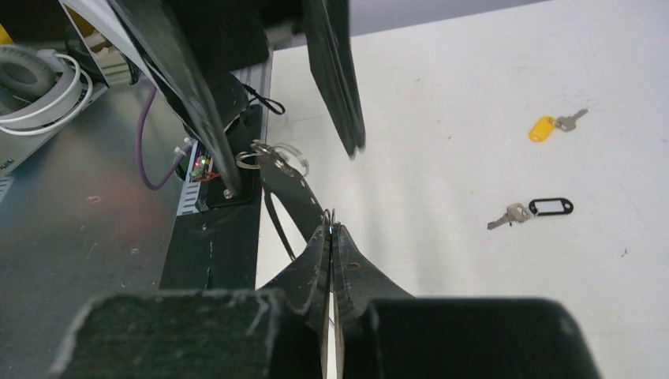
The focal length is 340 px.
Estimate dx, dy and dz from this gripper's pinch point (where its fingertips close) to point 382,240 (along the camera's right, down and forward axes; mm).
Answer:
(58, 40, 261)

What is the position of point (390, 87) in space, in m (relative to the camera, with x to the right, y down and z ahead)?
(0.090, -0.172, 0.557)

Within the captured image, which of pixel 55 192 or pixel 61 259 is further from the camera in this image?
pixel 55 192

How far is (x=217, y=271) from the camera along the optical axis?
424 mm

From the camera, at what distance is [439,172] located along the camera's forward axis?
44.9 cm

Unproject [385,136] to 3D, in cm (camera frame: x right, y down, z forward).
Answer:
(7.4, -8.1, 50.0)

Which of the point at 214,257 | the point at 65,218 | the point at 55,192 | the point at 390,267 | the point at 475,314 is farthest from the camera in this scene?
the point at 55,192

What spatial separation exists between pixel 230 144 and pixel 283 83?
0.580 ft

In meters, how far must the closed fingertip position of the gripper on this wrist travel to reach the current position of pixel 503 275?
0.291

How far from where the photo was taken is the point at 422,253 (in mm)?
392

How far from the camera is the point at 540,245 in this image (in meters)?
0.374

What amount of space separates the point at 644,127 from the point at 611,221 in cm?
16.0

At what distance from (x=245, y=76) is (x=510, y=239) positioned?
20.56 inches

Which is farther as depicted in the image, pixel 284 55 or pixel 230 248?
pixel 284 55

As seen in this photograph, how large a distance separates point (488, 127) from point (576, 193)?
139mm

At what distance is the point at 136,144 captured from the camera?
56.0 centimetres

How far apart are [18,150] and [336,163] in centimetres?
57.3

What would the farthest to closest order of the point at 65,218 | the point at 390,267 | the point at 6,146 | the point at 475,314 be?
the point at 6,146
the point at 65,218
the point at 390,267
the point at 475,314

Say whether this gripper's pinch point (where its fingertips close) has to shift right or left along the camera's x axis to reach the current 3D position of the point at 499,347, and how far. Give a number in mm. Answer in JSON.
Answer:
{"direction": "right", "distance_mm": 16}

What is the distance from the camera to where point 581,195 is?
0.398 m

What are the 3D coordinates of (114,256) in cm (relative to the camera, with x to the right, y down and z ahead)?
(-30.2, 8.7, 46.3)

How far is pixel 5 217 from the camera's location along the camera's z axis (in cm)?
53.9

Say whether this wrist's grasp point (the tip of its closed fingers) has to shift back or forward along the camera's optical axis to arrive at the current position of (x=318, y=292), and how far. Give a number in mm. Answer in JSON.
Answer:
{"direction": "back", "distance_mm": 71}

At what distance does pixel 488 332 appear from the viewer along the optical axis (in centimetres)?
3.1

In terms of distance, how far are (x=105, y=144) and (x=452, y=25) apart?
0.662m

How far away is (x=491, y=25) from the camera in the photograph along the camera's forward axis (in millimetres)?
603
